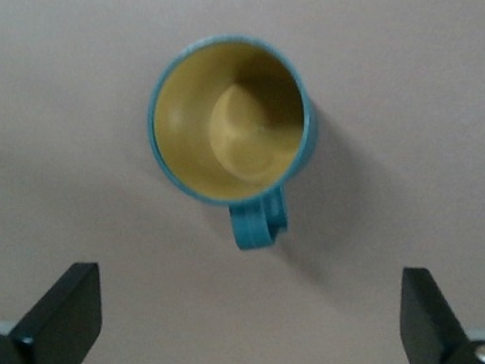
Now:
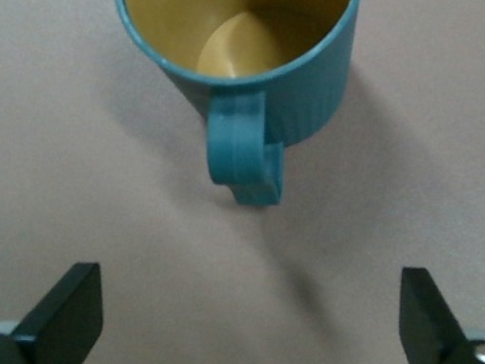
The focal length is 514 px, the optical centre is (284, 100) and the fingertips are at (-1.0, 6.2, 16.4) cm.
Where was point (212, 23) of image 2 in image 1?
[211, 103]
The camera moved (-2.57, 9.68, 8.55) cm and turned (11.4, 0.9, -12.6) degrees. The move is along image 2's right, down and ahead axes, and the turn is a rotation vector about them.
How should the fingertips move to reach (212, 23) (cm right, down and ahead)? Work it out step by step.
In image 1: (211, 103)
Lens distortion: small
Corrected for the turn = (211, 103) rotated by (-11.4, -0.9, 12.6) degrees = (191, 189)
Shift in y = 189 - 23 = 166 px
Pixels from centre = 189 - 100 = 89 px
Depth = (focal length × move down - pixels from centre × move ahead) / shift = (514 × 9.68 - 89 × 8.55) / 166 = (4975.52 - 760.95) / 166 = 4214.57 / 166 = 25.4 cm
Right of the camera = (x - centre x) × depth / focal length = (212 - 284) × 25.4 / 514 = -3.6 cm
Down from the camera = (y - centre y) × depth / focal length = (23 - 100) × 25.4 / 514 = -3.8 cm
From the fingertips = (right, down, depth) - fingertips = (-3.6, -3.8, 25.4) - (-1.0, 6.2, 16.4) = (-2.6, -10.0, 9.0) cm
Would the fingertips close on that exact spot? no
